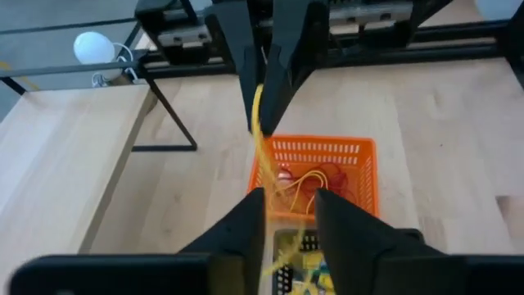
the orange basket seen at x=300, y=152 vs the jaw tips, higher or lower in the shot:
Higher.
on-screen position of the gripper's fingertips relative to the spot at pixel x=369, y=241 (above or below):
Above.
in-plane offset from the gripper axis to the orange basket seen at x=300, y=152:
4.1 cm right, 7.6 cm down.
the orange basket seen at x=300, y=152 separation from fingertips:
27.2 cm.
